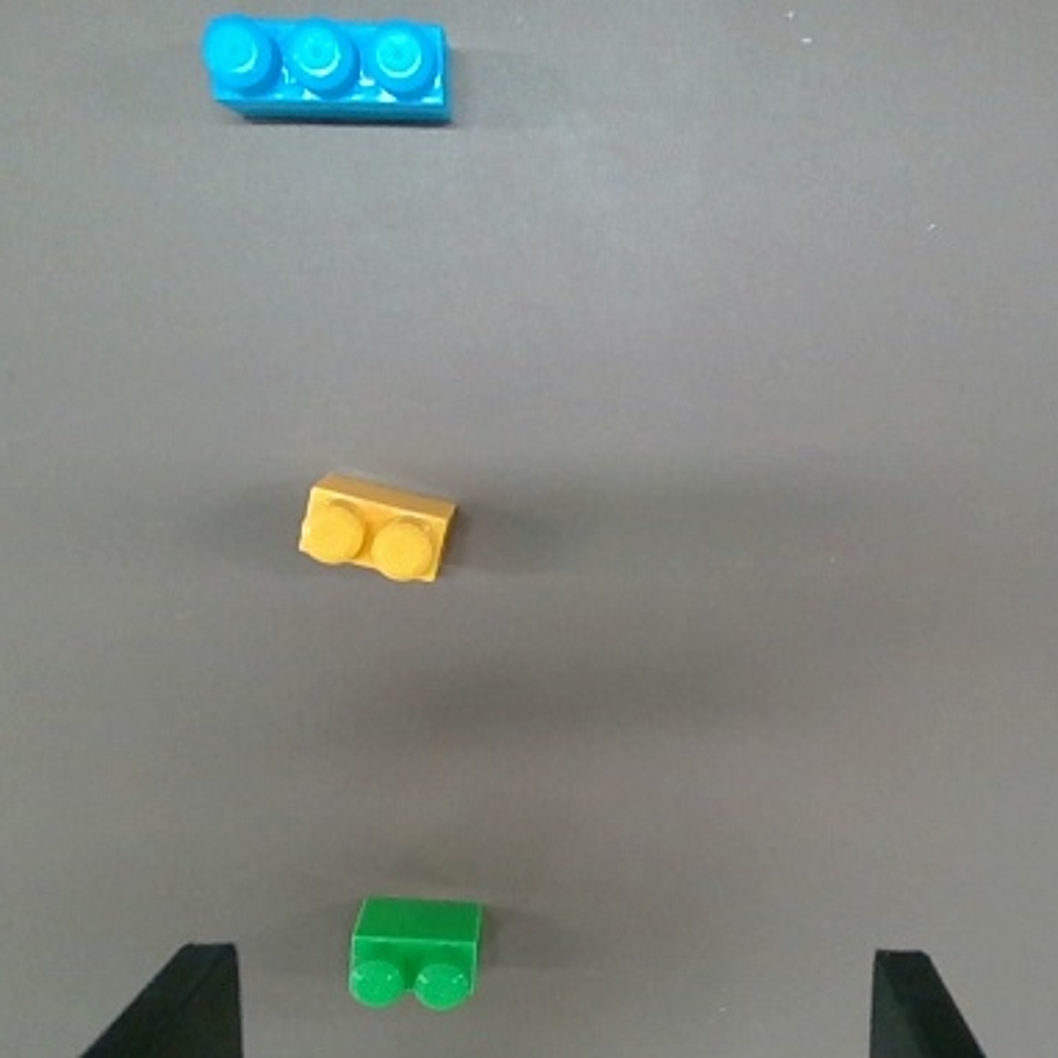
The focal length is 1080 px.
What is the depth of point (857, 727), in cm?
56.6
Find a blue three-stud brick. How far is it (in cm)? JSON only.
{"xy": [322, 65], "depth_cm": 43.1}
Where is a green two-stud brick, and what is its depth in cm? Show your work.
Position in the image: (419, 951)
Edge pixels: (349, 950), (479, 958)
Span in pixels = √((479 - 349)² + (958 - 950)²) = 130 px
True span ≈ 6.4 cm
Distance from the camera = focal length × true span / span in pixels = 1080 × 6.4 / 130 = 53.2 cm
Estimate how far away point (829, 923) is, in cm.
59.5
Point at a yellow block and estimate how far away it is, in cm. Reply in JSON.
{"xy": [378, 530], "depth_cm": 48.2}
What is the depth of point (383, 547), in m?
0.473
